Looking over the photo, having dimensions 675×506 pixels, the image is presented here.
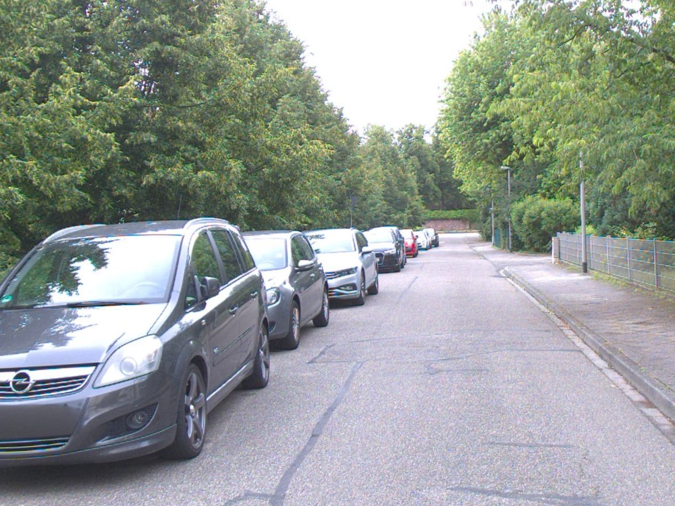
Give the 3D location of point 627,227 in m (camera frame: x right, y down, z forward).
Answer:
(7.00, -0.58, 21.79)

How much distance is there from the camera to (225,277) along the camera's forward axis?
7.82m

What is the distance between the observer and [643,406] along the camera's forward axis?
763cm

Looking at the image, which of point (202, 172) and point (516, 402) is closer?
point (516, 402)

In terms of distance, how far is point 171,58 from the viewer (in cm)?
1822

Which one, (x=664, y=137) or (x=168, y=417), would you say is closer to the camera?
(x=168, y=417)

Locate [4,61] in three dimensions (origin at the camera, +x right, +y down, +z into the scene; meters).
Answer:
(-4.34, -2.39, 12.10)

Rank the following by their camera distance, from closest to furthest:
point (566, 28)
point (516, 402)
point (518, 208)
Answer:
point (516, 402)
point (566, 28)
point (518, 208)

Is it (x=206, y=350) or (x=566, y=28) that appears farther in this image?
(x=566, y=28)

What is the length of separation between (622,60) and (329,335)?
624 cm

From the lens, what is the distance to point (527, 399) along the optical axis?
7957 mm

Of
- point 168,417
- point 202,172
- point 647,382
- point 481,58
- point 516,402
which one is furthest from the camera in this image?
point 481,58

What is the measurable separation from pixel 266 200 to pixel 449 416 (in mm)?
14368

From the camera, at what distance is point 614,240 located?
2079cm

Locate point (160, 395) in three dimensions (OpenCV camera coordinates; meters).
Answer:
(-1.10, 0.85, 5.81)

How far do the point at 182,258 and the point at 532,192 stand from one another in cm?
4387

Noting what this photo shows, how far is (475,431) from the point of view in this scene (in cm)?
685

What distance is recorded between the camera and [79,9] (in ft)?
59.2

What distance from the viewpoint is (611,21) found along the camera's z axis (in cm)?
1378

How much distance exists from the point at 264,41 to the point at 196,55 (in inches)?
580

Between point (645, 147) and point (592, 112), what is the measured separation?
3.13 feet

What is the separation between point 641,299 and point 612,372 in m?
6.73

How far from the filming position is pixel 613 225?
2386cm
